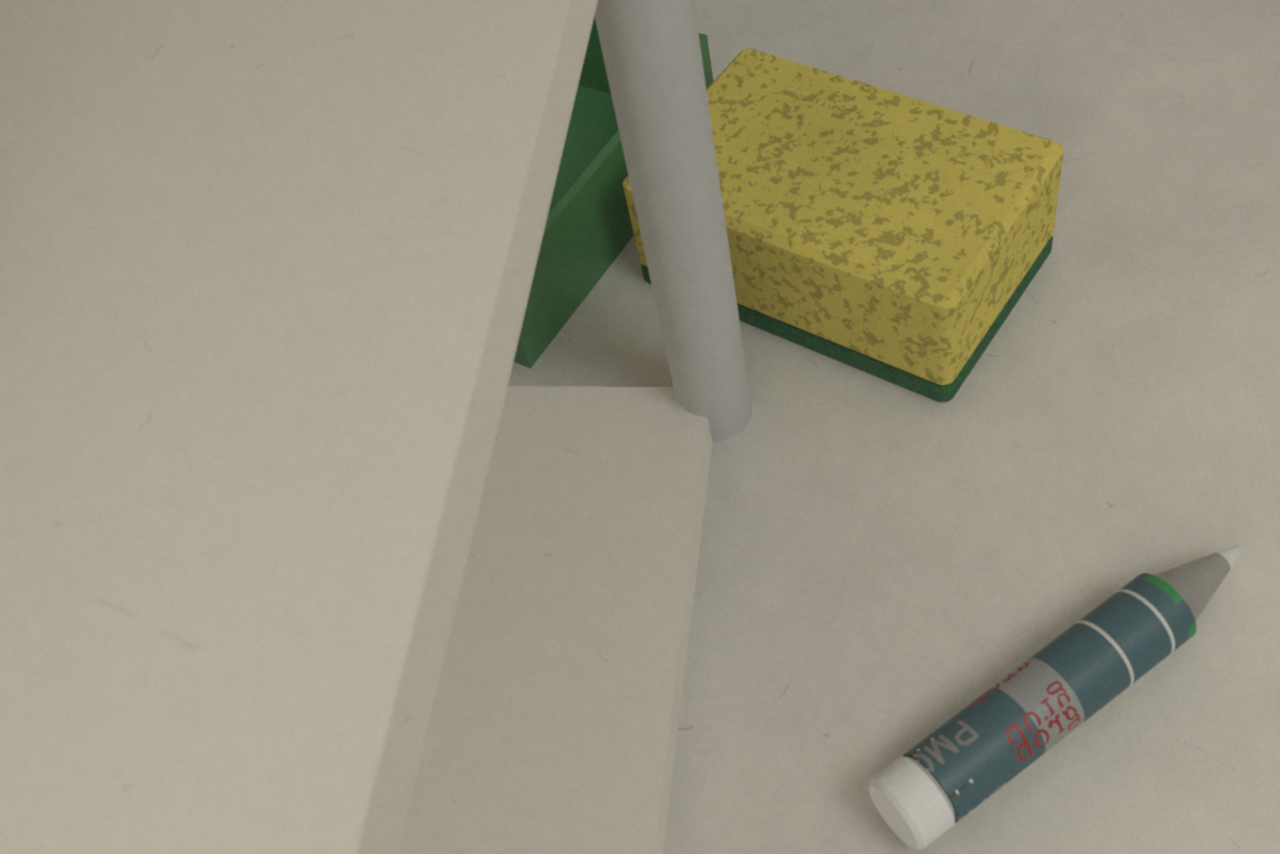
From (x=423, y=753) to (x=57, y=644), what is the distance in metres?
0.153

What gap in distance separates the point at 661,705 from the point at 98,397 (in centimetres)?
15.4

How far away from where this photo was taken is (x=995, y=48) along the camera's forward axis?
40.9 cm

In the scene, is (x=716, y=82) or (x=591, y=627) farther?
(x=716, y=82)

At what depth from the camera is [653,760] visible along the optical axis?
0.916 ft

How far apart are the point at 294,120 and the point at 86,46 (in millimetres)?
43

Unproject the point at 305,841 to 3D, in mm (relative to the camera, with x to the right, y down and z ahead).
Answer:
(-31, 38, 125)

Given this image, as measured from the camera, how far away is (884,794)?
10.35 inches

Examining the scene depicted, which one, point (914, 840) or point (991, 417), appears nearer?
point (914, 840)

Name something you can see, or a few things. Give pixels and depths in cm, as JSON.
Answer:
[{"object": "marker", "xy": [1044, 699], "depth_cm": 26.8}]

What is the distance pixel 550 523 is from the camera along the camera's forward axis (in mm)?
318

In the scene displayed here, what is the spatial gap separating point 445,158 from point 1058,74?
272 millimetres

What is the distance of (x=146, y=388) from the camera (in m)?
0.163

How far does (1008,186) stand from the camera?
0.323 m

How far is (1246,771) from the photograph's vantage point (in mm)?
270

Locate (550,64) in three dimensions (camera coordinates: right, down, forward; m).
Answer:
(-0.012, -0.050, 0.188)

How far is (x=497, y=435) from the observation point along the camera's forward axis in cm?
33.6

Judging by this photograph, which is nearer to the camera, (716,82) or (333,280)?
(333,280)
